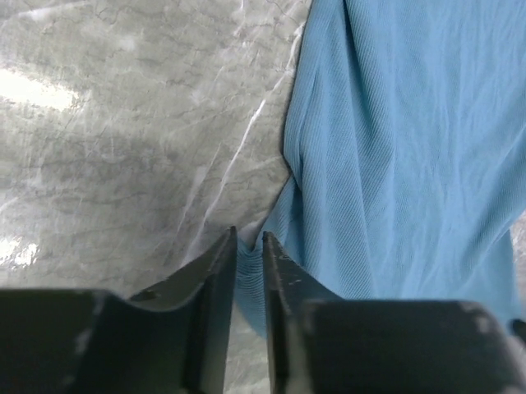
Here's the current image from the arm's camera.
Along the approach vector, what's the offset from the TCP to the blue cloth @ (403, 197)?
About 8.0 cm.
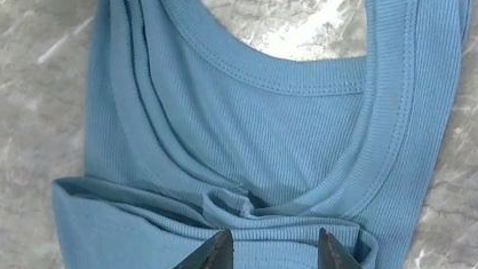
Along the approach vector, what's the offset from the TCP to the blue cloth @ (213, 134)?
About 9.7 cm.
